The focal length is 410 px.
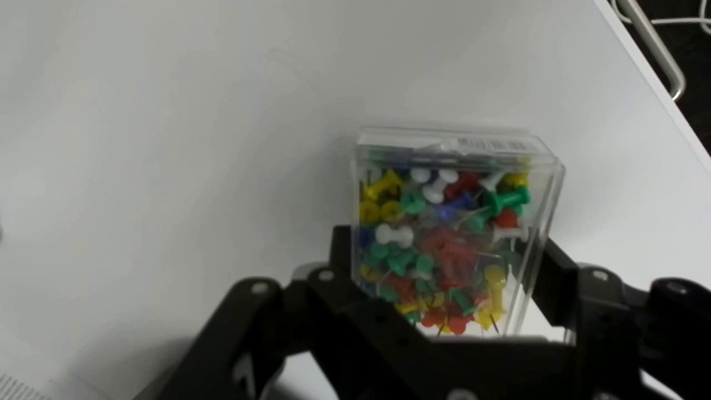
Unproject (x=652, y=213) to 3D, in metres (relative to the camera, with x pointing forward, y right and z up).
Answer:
(0.165, 0.119, -0.004)

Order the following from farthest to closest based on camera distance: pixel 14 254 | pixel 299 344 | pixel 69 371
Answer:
1. pixel 69 371
2. pixel 14 254
3. pixel 299 344

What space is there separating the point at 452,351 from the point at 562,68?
0.107 m

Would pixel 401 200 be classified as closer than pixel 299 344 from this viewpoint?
No

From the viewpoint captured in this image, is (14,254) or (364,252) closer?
(364,252)

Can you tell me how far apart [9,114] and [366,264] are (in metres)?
0.168

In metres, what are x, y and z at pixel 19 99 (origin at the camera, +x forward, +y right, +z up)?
(0.173, -0.144, 0.044)

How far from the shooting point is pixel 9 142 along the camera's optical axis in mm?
185

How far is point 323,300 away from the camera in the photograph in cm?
10.9

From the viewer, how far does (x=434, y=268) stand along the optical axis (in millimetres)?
159

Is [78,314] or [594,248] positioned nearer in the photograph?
[594,248]

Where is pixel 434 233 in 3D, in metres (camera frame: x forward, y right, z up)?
(0.155, 0.029, -0.012)

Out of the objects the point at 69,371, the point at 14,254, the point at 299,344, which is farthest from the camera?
the point at 69,371

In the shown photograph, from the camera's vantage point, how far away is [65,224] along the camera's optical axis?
0.675 ft

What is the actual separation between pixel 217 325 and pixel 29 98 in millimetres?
148

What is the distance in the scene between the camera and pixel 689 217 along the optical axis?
0.539 ft

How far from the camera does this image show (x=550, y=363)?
89 millimetres

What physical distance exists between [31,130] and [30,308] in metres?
0.123

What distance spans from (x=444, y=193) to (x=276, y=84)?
0.249 ft

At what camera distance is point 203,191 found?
186mm

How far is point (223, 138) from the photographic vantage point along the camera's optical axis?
17.1 centimetres

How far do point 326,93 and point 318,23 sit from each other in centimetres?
2.5

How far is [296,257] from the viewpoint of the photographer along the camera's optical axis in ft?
0.652
